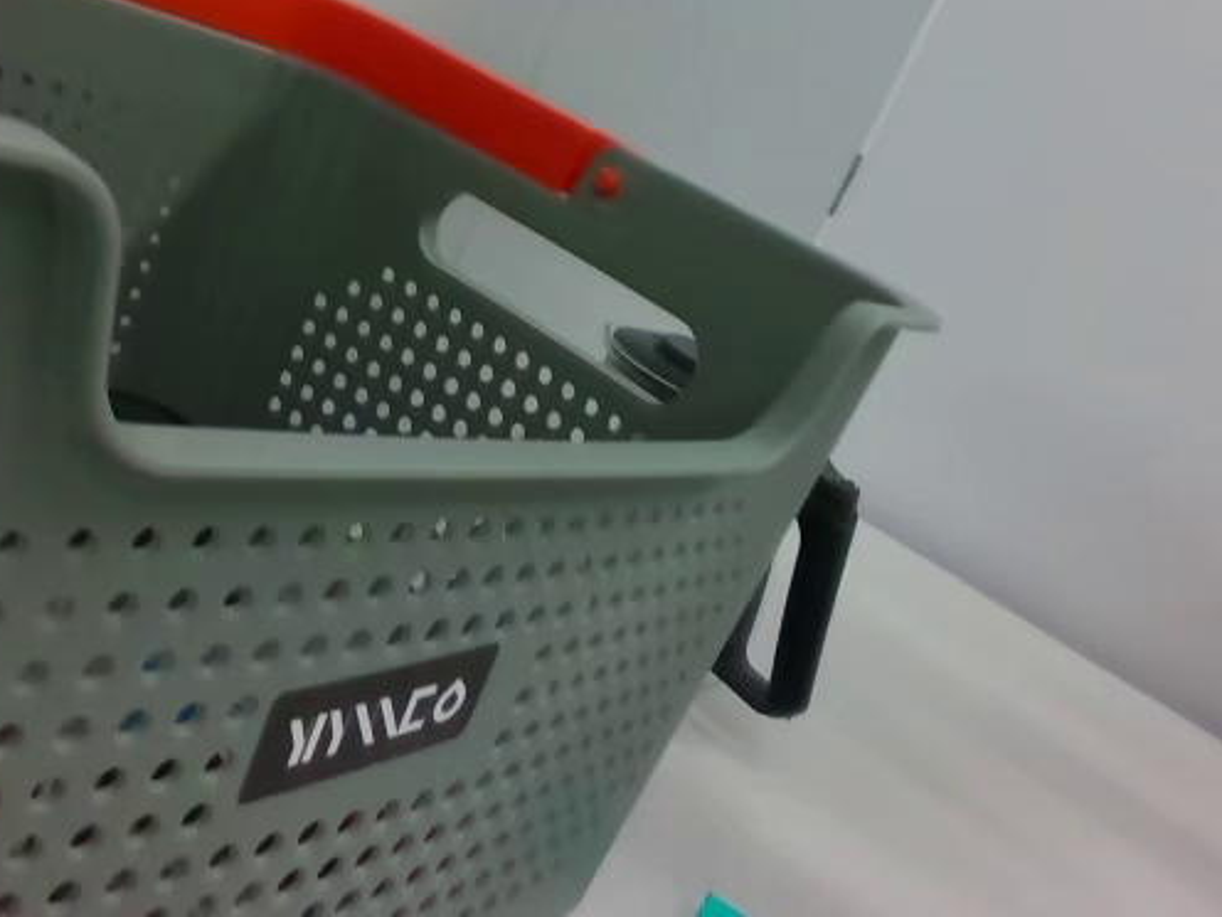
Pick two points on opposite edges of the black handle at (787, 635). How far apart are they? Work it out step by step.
Actual size ≈ 8.2 cm
Opposite edges: (749, 704), (857, 513)
Size in the image = sqrt((857 - 749)^2 + (704 - 513)^2) = 219 px
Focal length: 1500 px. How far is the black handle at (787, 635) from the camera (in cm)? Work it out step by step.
Distance = focal length * actual size / size in the image = 1500 * 8.2 / 219 = 56.2 cm
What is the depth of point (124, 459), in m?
0.18
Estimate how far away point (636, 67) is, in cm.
71.0
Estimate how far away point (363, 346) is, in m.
0.50
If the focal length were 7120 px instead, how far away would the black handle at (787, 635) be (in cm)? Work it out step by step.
Distance = focal length * actual size / size in the image = 7120 * 8.2 / 219 = 266.6 cm
